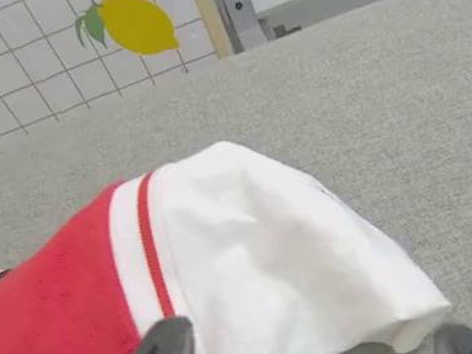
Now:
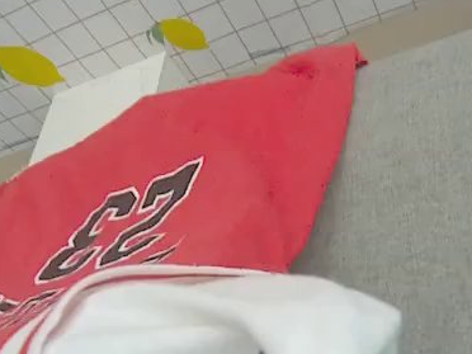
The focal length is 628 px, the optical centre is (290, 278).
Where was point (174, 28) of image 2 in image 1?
out of view
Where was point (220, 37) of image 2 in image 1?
out of view
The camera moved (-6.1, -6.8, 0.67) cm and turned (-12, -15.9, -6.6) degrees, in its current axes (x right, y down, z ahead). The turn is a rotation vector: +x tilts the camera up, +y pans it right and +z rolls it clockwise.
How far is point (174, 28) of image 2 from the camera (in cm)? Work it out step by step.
In image 1: out of view, so can't triangulate
Depth: about 90.2 cm
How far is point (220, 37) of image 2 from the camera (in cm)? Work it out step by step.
In image 1: out of view, so can't triangulate
Depth: about 91.4 cm
